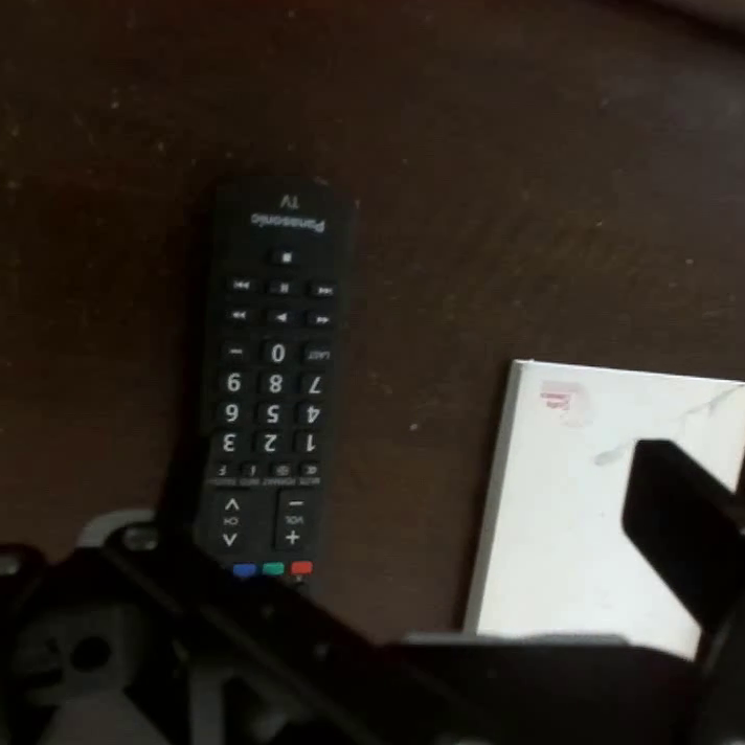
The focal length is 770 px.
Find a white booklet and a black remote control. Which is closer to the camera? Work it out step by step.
White booklet: pixel (562, 581), depth ≈ 33.6 cm
Black remote control: pixel (283, 220), depth ≈ 25.3 cm
Depths: 25.3 < 33.6
Answer: black remote control
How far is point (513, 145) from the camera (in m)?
0.297
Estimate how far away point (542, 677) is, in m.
0.089
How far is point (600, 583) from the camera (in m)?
0.341
